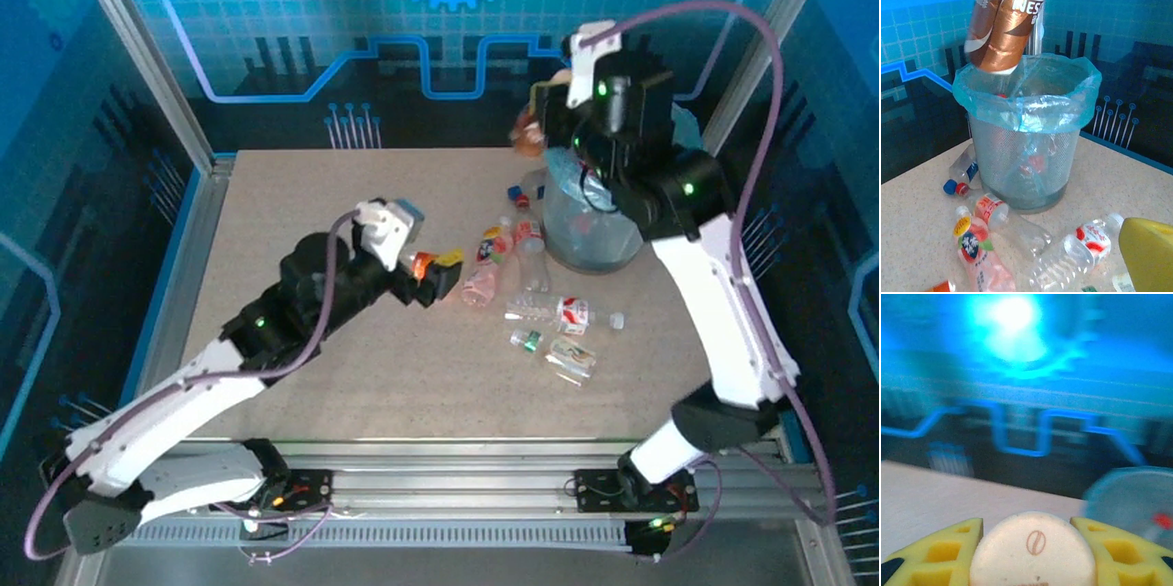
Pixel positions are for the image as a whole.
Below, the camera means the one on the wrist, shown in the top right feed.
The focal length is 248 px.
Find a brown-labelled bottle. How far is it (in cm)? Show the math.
Location: (1004, 26)
Endpoints: (971, 19), (1031, 33)
Span in the image = √((1031 − 971)² + (33 − 19)²) = 62 px
True span ≈ 5.9 cm
Distance from the camera = focal length × true span ÷ span in the image = 248 × 5.9 ÷ 62 = 23.6 cm
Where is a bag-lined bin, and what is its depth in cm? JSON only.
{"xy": [1024, 160], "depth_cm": 45.6}
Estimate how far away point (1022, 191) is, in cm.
50.9
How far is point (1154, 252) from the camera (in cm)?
7.3
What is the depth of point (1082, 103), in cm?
38.2
